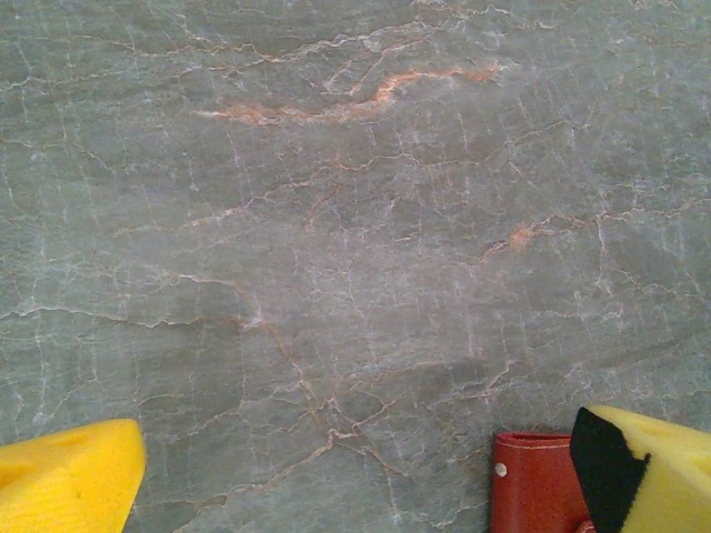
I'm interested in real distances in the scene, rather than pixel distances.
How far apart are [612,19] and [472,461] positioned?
30.4 centimetres

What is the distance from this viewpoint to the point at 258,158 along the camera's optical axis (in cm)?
21.5

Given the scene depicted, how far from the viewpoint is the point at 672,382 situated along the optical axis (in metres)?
0.278

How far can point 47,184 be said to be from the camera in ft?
0.613

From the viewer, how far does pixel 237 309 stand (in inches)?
8.06

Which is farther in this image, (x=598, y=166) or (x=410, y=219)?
(x=598, y=166)

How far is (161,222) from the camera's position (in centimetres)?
19.9

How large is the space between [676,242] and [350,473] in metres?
0.262

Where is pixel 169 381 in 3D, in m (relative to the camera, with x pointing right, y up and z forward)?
(-0.080, -0.051, 0.193)

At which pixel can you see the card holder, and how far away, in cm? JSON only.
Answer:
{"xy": [539, 483], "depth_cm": 22.1}

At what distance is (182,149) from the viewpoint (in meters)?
0.205

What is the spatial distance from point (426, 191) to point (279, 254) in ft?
0.290

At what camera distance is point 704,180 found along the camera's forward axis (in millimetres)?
307

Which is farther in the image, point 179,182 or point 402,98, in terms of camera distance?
point 402,98

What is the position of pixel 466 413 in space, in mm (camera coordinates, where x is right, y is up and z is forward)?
(62, -78, 233)

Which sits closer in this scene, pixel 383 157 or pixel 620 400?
pixel 383 157

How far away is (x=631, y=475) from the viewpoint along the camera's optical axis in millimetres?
74

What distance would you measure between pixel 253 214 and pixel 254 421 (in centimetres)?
9.7
